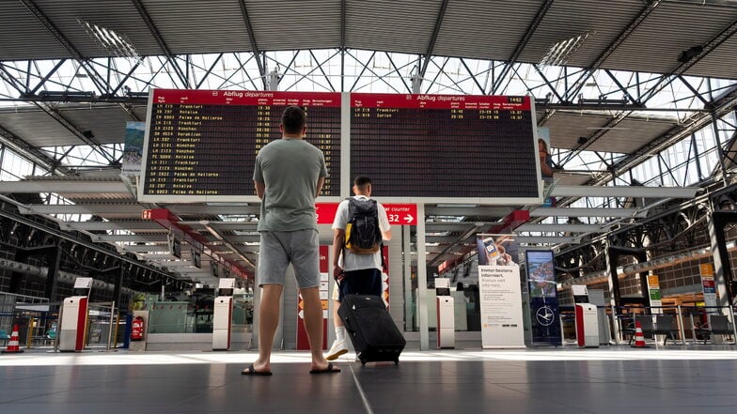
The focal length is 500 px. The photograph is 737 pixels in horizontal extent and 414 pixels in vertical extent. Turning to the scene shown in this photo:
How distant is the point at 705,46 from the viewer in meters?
13.7

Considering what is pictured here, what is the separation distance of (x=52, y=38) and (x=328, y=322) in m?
10.5

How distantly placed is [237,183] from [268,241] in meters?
6.75

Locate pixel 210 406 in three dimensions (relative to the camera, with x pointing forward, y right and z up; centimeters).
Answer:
(176, -55, -70)

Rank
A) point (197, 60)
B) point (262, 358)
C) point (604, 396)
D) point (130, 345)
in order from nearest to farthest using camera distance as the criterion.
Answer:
point (604, 396)
point (262, 358)
point (130, 345)
point (197, 60)

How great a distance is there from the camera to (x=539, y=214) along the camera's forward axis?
17094 mm

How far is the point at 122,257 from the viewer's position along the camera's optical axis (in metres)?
33.5

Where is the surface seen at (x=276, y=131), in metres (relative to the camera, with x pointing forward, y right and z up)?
(10.19, -1.85, 1.52)

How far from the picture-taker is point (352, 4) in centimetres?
1312

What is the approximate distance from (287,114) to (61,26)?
1242 centimetres

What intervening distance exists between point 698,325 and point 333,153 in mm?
17336

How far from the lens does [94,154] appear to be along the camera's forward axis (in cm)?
2100

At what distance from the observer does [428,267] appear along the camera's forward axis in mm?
26250

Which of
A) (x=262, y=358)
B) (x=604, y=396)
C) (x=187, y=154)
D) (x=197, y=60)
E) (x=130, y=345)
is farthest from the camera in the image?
(x=197, y=60)

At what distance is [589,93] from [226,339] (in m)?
14.3

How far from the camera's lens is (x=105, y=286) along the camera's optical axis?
1265 inches

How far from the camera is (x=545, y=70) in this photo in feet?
52.4

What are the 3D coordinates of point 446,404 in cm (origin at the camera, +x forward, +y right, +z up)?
(179, 28, -70)

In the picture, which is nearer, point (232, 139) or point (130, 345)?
point (232, 139)

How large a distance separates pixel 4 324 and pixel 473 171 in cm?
1445

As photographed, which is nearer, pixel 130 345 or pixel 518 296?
pixel 518 296

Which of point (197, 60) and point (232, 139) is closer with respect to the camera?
point (232, 139)

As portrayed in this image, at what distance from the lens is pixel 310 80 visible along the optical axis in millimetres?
16344
